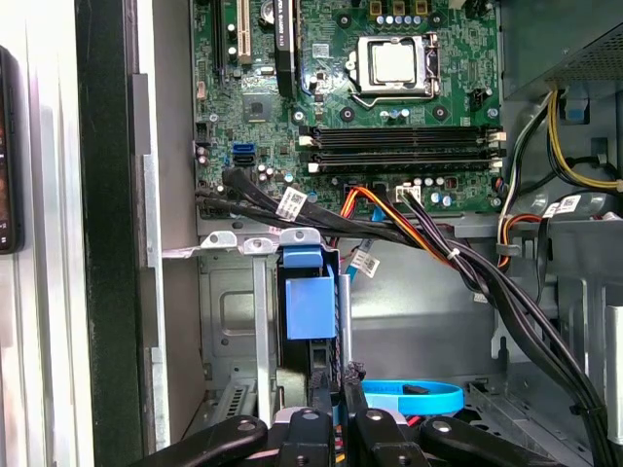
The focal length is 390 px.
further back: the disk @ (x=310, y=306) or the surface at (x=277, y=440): The disk @ (x=310, y=306).
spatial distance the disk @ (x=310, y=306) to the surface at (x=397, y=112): 7.9 inches.
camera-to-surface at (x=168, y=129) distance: 9.2 inches.
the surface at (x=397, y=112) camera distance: 11.9 inches.
